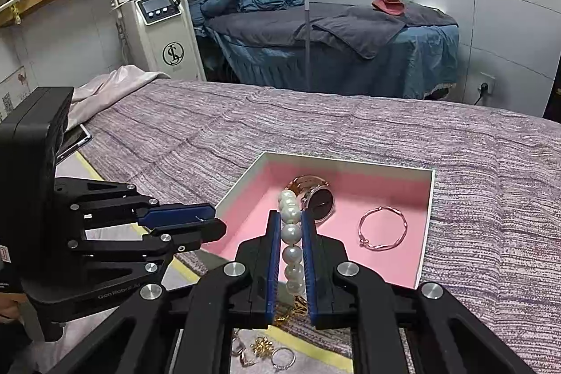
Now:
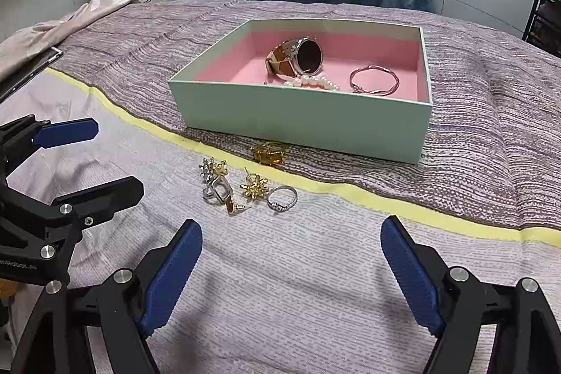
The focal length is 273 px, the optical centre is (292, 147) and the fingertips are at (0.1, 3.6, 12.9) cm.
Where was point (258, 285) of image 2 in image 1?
out of view
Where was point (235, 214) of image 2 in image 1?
[246, 366]
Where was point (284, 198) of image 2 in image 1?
[284, 358]
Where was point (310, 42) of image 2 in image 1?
[323, 190]
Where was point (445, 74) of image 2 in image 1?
[456, 211]
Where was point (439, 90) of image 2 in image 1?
[446, 236]
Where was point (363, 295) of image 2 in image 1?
out of view
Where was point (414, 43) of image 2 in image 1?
[425, 185]
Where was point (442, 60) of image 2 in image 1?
[456, 189]
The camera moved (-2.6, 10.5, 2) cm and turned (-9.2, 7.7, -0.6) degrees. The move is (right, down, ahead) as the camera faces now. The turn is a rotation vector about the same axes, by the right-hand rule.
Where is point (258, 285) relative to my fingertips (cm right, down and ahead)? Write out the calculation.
Match in image 1: out of view, so can't triangulate
Depth by eye ≈ 12.4 cm
Right of the camera ≈ -1.7 cm
Down from the camera ≈ 6.9 cm
From the fingertips = (right, down, depth) - fingertips = (-1.7, 6.9, 12.4) - (0.1, 3.6, 12.9) = (-1.8, 3.3, -0.5) cm
Would the fingertips close on that exact spot? no
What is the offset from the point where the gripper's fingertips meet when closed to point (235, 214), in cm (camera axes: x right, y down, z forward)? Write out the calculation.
Match in image 1: (246, 366)
Lens distortion: too large to triangulate
Depth by eye ≈ 16.2 cm
Right of the camera ≈ -3.5 cm
Down from the camera ≈ 4.1 cm
From the fingertips = (right, down, depth) - fingertips = (-3.5, 4.1, 16.2) - (0.1, 3.6, 12.9) = (-3.6, 0.5, 3.3) cm
Would the fingertips close on that exact spot? no
